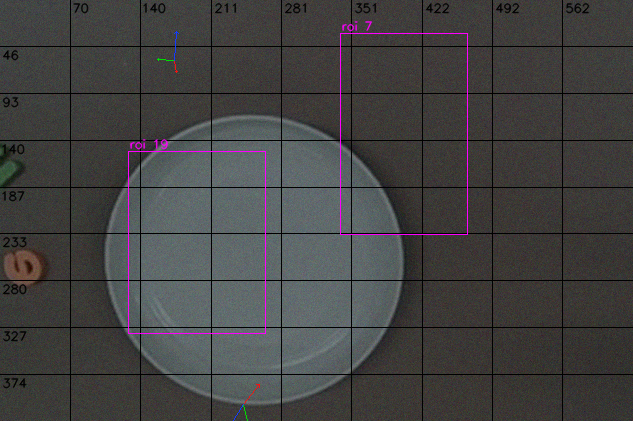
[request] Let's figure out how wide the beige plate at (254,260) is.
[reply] It's about 7.9 in across.
